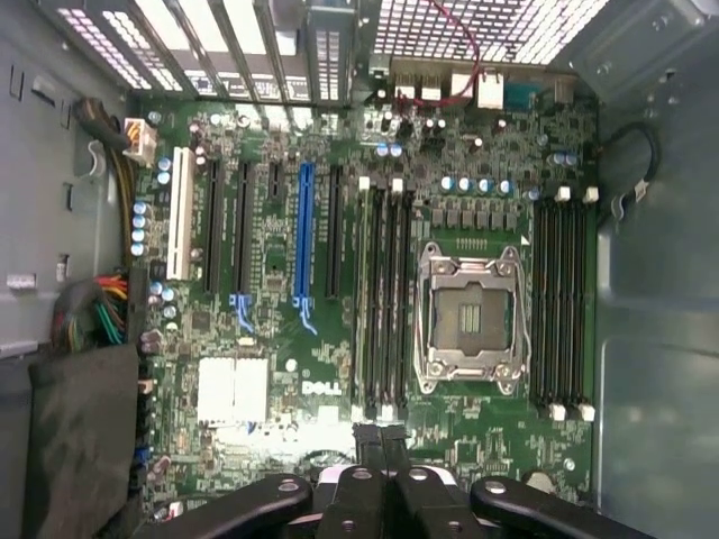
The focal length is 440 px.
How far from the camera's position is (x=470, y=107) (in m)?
0.298

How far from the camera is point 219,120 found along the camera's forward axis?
305 mm

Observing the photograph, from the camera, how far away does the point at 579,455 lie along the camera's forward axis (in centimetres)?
31.0

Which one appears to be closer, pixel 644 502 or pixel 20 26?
pixel 20 26

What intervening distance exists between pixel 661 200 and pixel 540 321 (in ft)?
0.344

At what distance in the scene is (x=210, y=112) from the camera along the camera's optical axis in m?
0.305

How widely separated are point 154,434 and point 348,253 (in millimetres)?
179

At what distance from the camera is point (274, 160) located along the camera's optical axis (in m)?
0.306

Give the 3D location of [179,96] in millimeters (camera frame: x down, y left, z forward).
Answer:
(-122, 122, 299)

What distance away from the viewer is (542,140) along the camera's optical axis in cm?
31.6

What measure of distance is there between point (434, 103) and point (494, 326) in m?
0.161

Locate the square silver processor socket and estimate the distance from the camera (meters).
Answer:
(471, 319), 0.307 meters

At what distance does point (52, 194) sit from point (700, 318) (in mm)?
342

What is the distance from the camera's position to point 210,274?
0.969ft

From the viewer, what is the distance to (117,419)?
0.247 m

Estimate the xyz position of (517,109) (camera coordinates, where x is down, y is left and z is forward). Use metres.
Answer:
(-0.119, -0.114, 0.317)

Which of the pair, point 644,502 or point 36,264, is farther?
point 644,502
